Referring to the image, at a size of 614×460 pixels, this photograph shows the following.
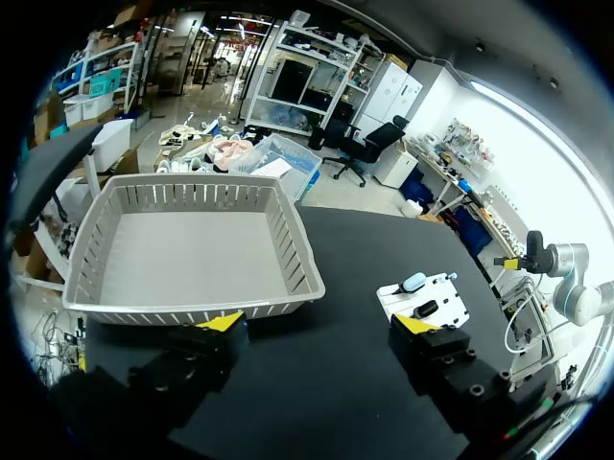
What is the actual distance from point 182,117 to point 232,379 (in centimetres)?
360.7

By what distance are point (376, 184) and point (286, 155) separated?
7.611ft

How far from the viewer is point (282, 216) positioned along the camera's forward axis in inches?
13.12

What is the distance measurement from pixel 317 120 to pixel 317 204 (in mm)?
1856

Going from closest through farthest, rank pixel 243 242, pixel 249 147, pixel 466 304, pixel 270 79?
pixel 243 242 < pixel 466 304 < pixel 249 147 < pixel 270 79

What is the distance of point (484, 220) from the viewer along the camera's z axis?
197.4 centimetres

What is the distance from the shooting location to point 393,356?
28.7 cm

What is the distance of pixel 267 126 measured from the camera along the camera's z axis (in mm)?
2624

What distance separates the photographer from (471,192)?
211.3 centimetres

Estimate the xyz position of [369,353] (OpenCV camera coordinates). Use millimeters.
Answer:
(77, 178, 280)

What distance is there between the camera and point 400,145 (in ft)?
8.428

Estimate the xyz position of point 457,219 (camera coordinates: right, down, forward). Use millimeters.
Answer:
(1991, -312, 2473)

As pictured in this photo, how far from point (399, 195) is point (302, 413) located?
3.223 meters

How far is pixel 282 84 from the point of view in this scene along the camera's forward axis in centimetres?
216.1

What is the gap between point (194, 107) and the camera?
2.568 meters

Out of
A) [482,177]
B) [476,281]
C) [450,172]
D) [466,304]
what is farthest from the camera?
[450,172]

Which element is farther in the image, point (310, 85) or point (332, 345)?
point (310, 85)

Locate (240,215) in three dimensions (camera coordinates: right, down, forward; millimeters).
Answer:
(-158, -51, 373)

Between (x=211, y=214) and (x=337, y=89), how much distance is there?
3.134 meters

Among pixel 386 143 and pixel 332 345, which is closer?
pixel 332 345

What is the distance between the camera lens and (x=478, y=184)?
2405mm

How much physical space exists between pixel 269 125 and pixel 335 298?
308.1 cm

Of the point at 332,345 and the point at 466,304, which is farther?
the point at 466,304
